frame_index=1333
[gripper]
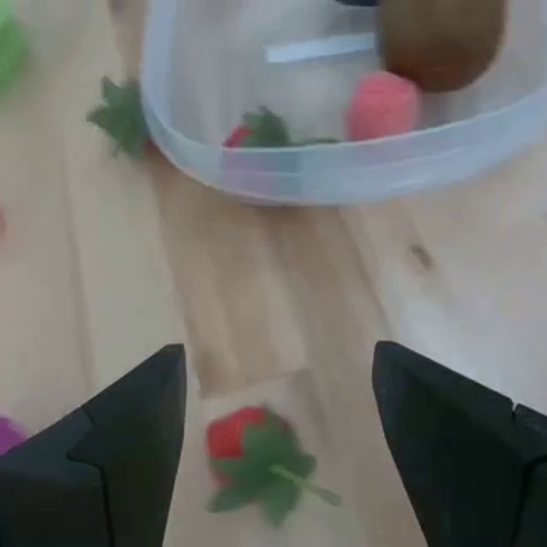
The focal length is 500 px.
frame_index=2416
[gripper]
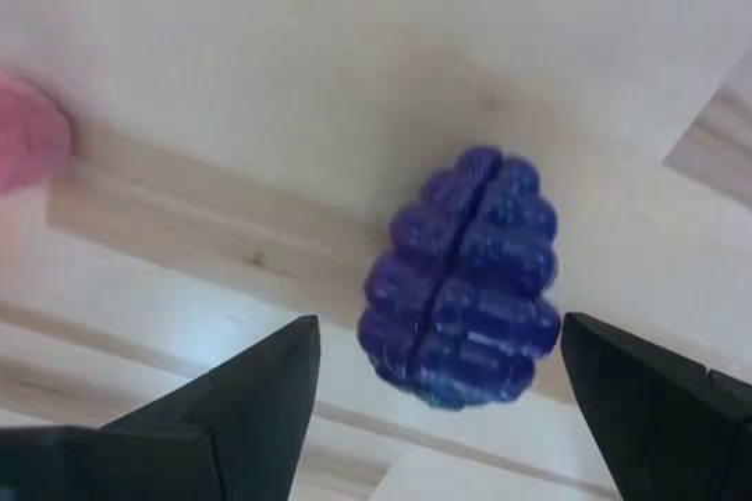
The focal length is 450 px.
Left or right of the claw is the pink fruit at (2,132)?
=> Left.
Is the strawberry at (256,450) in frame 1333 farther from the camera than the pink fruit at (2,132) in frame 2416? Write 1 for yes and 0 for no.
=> 1
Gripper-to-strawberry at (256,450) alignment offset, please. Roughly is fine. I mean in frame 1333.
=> Left: 0.00 meters and down: 0.05 meters.
